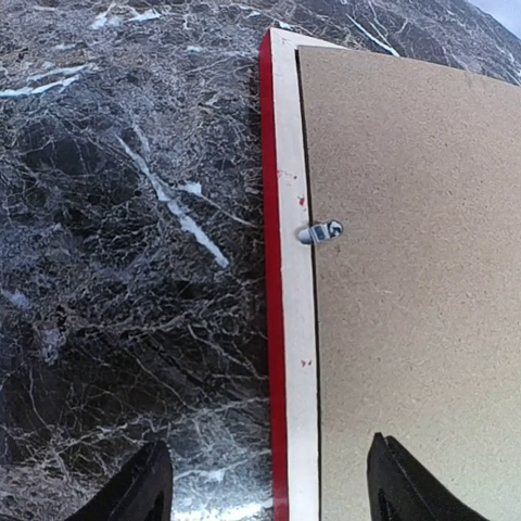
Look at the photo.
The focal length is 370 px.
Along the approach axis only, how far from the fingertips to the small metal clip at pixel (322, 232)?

~3.5 inches

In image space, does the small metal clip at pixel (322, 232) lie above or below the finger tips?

above

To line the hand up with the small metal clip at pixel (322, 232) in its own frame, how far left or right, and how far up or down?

0.9 inches to the right and 1.3 inches up

